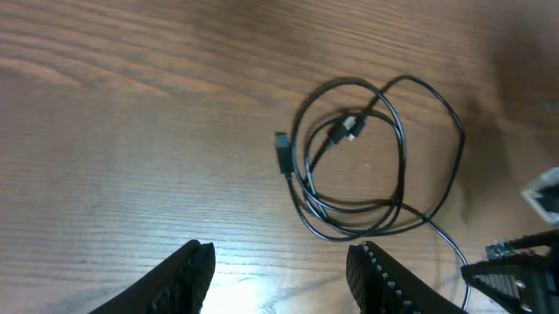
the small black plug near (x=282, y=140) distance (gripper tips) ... 20.9 cm
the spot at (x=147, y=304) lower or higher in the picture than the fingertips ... lower
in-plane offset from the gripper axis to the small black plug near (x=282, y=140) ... 0.1 cm to the right and 4.4 cm down
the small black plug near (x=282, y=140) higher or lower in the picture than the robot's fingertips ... higher
